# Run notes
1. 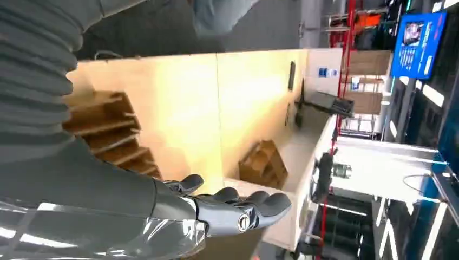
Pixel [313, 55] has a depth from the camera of 130 cm.
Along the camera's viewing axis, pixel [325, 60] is 129 cm out.
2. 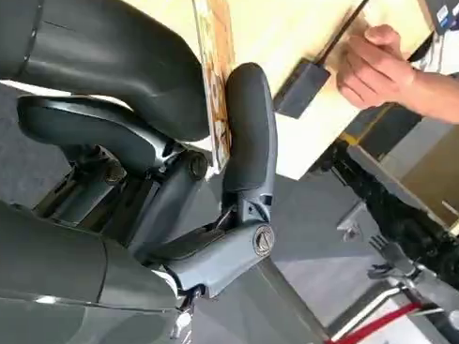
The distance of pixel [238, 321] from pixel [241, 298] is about 8 cm.
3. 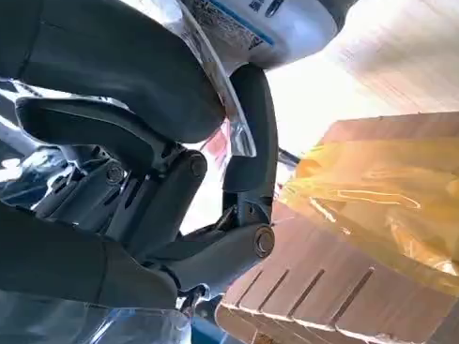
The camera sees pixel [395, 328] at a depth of 11 cm.
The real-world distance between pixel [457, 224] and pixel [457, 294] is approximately 2 cm.
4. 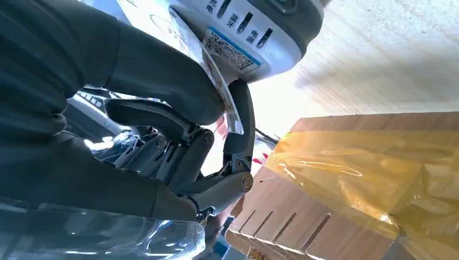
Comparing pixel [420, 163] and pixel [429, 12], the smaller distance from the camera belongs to pixel [429, 12].
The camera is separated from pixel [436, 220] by 9 cm.
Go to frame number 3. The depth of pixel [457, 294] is 10 cm.
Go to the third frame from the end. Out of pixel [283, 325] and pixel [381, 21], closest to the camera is pixel [381, 21].
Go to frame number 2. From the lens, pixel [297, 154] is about 59 cm away.
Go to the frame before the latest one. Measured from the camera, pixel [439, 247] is 11 cm away.
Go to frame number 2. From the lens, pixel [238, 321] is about 139 cm away.
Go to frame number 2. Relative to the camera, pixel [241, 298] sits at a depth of 139 cm.
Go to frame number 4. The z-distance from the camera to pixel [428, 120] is 10 cm.
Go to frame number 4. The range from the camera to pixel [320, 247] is 11 cm.
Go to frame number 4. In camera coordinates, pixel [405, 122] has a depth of 11 cm.
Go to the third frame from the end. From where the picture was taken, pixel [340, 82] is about 46 cm away.
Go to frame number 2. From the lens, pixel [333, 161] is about 241 cm away.
